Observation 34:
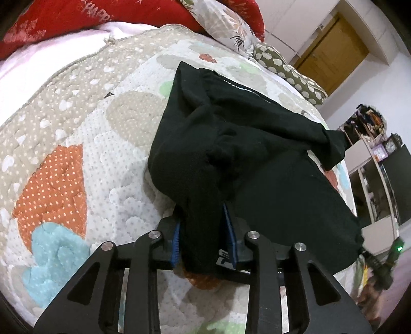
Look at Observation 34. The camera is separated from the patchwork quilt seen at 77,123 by 0.117 metres.
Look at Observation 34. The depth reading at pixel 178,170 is 0.106 metres.
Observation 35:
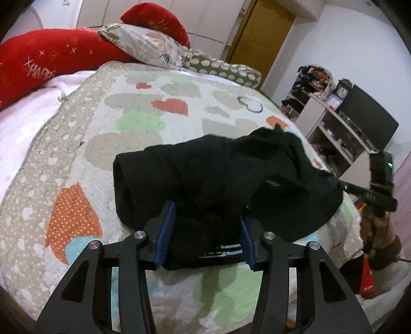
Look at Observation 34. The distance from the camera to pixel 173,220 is 0.096 metres.
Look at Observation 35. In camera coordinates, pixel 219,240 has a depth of 0.115 metres.
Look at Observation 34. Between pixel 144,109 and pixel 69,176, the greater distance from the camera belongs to pixel 144,109.
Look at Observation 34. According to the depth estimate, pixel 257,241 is 0.072 metres from the camera.
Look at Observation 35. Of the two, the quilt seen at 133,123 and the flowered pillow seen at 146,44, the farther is the flowered pillow.
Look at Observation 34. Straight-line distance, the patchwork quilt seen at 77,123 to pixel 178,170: 0.121 metres.
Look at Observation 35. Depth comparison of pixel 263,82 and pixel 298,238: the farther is pixel 263,82.
